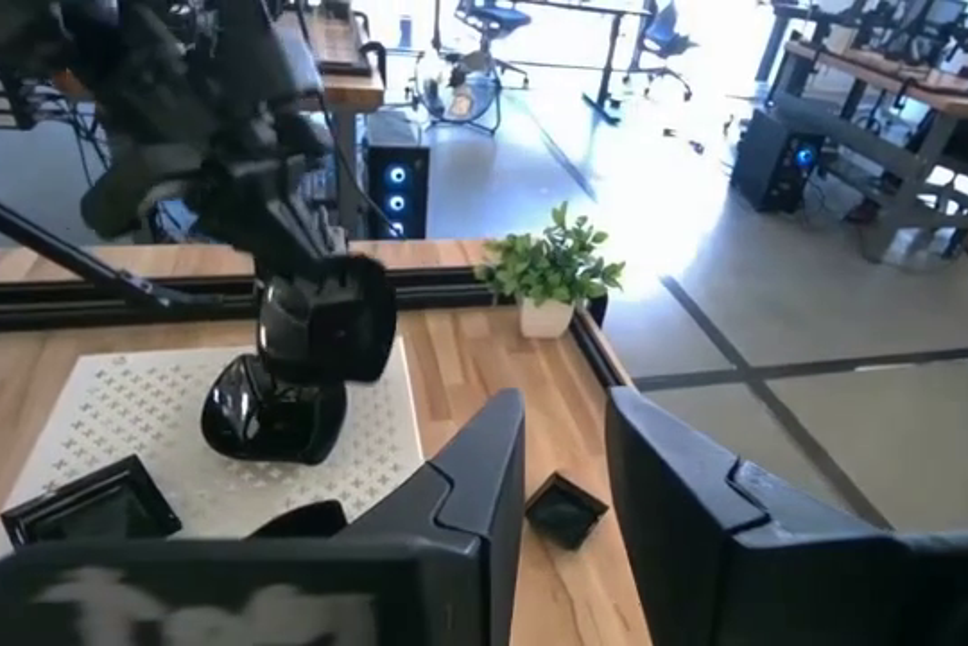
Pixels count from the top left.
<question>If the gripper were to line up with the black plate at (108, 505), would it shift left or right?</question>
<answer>left</answer>
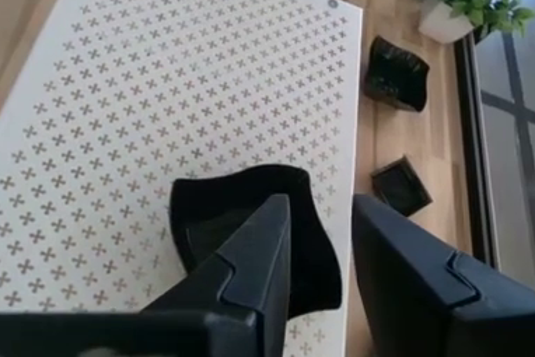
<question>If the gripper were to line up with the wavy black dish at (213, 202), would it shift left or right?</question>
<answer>left</answer>
